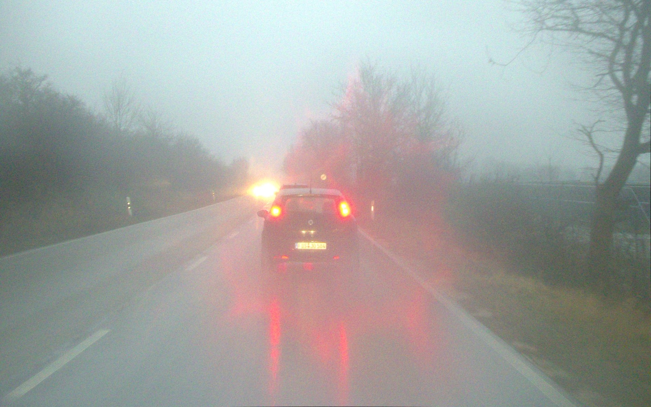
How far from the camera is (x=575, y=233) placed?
107ft

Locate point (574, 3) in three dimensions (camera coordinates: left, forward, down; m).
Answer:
(-4.90, 22.66, -3.80)

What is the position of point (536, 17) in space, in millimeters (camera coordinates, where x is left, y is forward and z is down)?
(-4527, 24706, -3845)

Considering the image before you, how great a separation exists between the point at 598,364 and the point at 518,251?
2395cm

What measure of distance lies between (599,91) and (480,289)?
35.5 ft

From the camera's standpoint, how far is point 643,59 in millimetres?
25600

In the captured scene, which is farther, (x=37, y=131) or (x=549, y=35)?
(x=37, y=131)

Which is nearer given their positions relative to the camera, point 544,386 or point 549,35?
point 544,386

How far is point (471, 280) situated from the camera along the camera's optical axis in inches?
683

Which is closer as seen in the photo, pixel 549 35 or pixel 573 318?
pixel 573 318

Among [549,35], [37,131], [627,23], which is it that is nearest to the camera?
[549,35]

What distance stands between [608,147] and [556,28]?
16.6 feet

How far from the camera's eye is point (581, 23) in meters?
23.5

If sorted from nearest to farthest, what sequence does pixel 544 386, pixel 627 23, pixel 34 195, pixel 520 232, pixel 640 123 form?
pixel 544 386
pixel 627 23
pixel 640 123
pixel 520 232
pixel 34 195

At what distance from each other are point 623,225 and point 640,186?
1037 mm

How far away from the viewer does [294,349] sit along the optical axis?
61.0 feet

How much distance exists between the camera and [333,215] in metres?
18.6

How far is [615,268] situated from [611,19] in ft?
20.5

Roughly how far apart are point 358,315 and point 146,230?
2760cm

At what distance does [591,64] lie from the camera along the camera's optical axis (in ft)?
85.3

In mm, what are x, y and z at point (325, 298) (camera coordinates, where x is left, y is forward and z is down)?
(-32, 18554, 1571)

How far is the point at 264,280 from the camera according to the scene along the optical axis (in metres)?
18.6

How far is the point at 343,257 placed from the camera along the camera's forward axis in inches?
730
